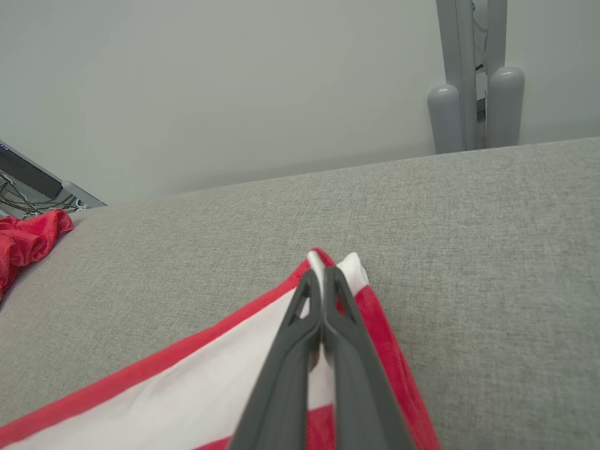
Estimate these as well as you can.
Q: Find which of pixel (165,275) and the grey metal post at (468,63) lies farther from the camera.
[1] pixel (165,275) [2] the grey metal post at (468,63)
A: 2
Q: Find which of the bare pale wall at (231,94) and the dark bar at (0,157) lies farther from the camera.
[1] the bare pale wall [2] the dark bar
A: 2
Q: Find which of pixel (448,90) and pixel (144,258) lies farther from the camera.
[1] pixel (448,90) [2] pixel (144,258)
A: 1
